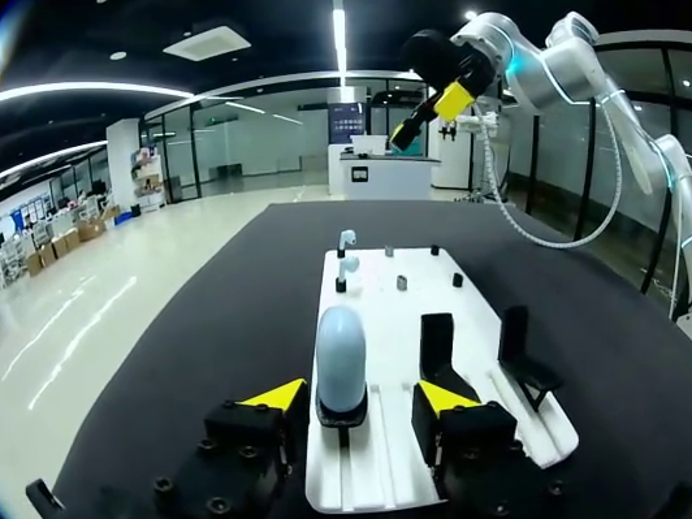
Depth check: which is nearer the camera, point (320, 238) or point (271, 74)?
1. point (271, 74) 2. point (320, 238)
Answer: 2. point (320, 238)
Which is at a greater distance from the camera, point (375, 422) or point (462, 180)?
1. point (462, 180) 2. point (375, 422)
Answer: 1. point (462, 180)
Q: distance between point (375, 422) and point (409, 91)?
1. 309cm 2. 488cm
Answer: 2. 488cm
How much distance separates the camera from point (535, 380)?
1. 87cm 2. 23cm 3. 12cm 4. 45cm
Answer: 3. 12cm
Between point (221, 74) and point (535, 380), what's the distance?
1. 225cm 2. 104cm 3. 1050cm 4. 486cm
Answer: 4. 486cm
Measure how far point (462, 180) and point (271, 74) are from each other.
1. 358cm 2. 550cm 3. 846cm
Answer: 1. 358cm
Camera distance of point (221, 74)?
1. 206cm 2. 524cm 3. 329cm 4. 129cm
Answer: 3. 329cm
